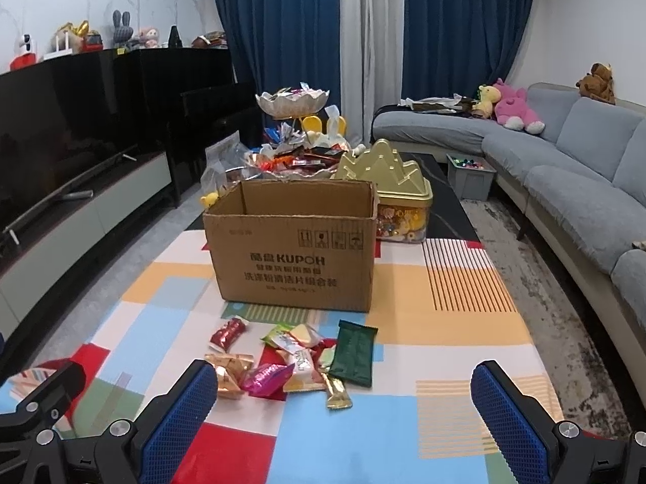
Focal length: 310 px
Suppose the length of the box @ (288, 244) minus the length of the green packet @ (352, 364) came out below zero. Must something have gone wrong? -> yes
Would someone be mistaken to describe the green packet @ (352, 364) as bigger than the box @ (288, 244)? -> yes
